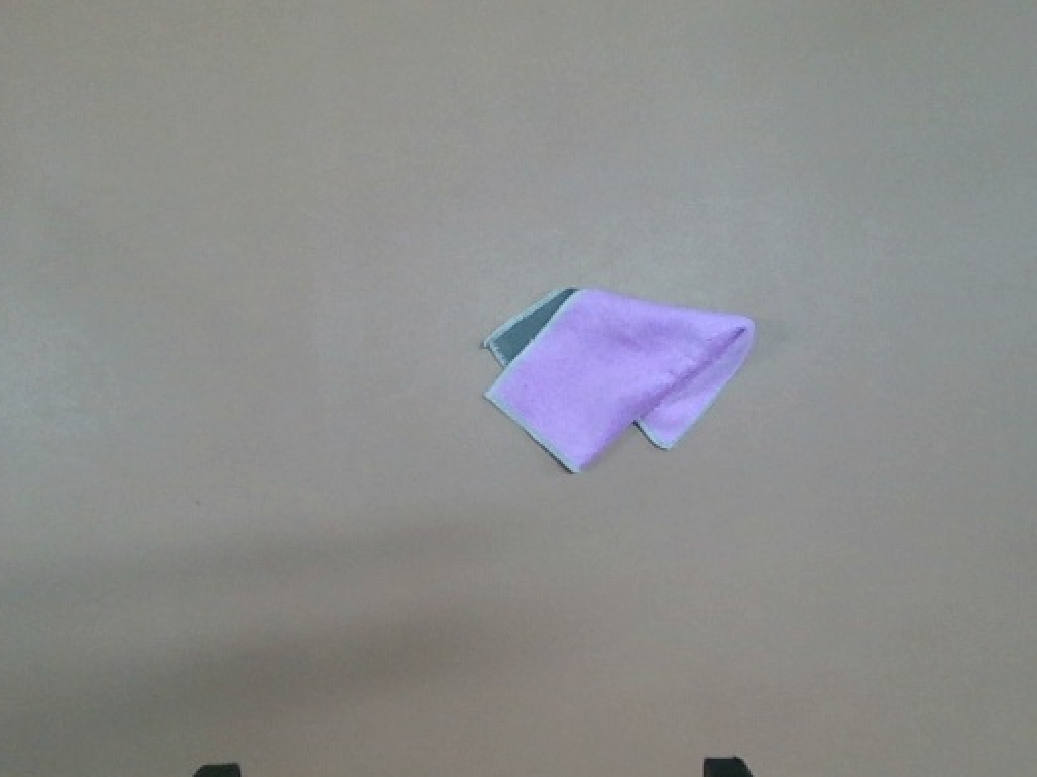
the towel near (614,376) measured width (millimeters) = 173
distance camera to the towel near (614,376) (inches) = 24.8
